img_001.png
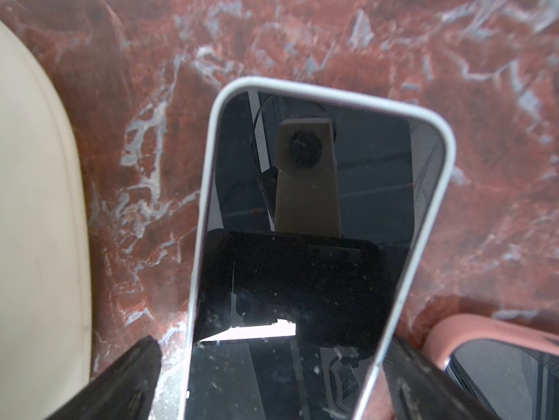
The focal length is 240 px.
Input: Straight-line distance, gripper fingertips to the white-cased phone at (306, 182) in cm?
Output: ~6.2 cm
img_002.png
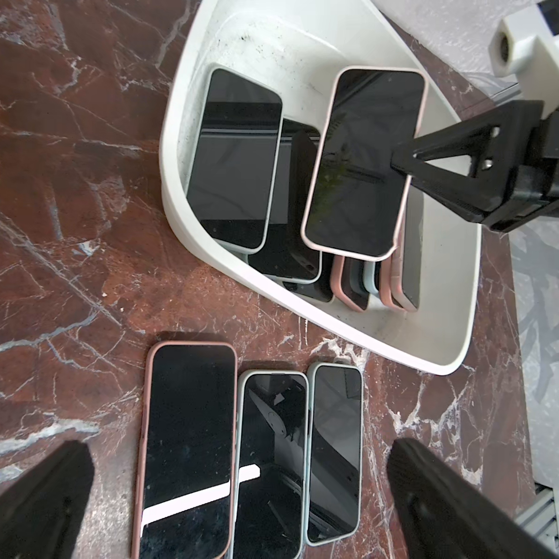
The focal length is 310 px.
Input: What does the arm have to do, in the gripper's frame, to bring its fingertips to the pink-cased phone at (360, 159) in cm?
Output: right 9.8 cm, then up 5.4 cm, then forward 20.2 cm
